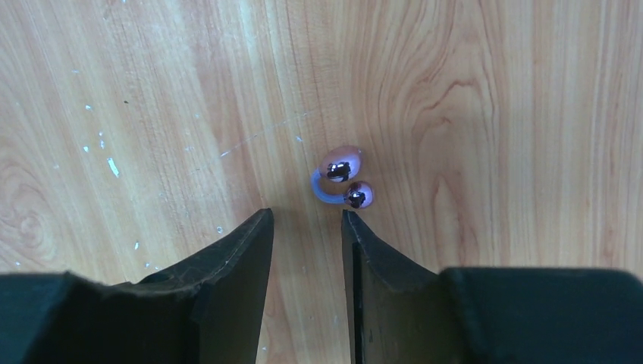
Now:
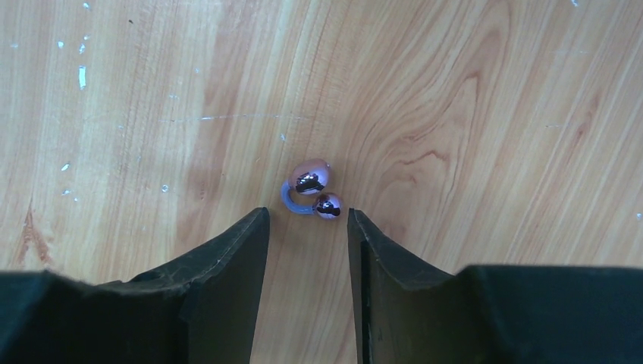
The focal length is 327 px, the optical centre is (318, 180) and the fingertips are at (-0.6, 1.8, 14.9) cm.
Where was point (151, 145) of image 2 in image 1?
[191, 199]
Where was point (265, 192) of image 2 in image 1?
[306, 197]
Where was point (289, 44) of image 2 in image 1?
[264, 50]
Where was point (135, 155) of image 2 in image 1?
[183, 212]
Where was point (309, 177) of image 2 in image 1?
[337, 166]
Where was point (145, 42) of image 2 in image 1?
[145, 113]
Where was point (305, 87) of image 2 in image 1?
[298, 82]
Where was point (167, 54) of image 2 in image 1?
[167, 114]
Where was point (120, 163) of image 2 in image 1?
[174, 224]
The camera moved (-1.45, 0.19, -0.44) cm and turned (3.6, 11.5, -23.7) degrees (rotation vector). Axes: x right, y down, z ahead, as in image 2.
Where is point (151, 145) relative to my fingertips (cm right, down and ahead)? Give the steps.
Same point in image 1: (191, 199)
Lens distortion: small
Corrected for the turn = (191, 199) rotated by (-3.6, -11.5, 23.7) degrees = (109, 149)
Parallax in x = 109 - 151 = -42 px
Pixels from centre = 109 - 318 = -209 px
Depth = (focal length * move right - pixels from centre * move ahead) / parallax = (327 * (-1.45) - (-209) * (-0.44)) / (-42) = (-474.15 - 91.96) / (-42) = -566.11 / (-42) = 13.5 cm
Right of the camera = (x - centre x) * depth / focal length = (151 - 318) * 13.5 / 327 = -6.9 cm
Down from the camera = (y - centre y) * depth / focal length = (145 - 180) * 13.5 / 327 = -1.4 cm
Offset = (right, down, depth) - fingertips = (-6.9, -1.4, 13.5) - (-0.6, 1.8, 14.9) = (-6.3, -3.2, -1.4) cm
Would the fingertips close on that exact spot? no
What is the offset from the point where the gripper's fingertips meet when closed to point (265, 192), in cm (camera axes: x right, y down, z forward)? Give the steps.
Same point in image 1: (306, 197)
Lens distortion: small
Corrected for the turn = (306, 197) rotated by (-3.6, -11.5, 23.7) degrees = (230, 198)
Parallax in x = 230 - 265 = -35 px
Pixels from centre = 230 - 318 = -88 px
Depth = (focal length * move right - pixels from centre * move ahead) / parallax = (327 * (-1.45) - (-88) * (-0.44)) / (-35) = (-474.15 - 38.72) / (-35) = -512.87 / (-35) = 14.7 cm
Right of the camera = (x - centre x) * depth / focal length = (265 - 318) * 14.7 / 327 = -2.4 cm
Down from the camera = (y - centre y) * depth / focal length = (192 - 180) * 14.7 / 327 = 0.5 cm
Offset = (right, down, depth) - fingertips = (-2.4, 0.5, 14.7) - (-0.6, 1.8, 14.9) = (-1.8, -1.3, -0.2) cm
Would the fingertips close on that exact spot? maybe
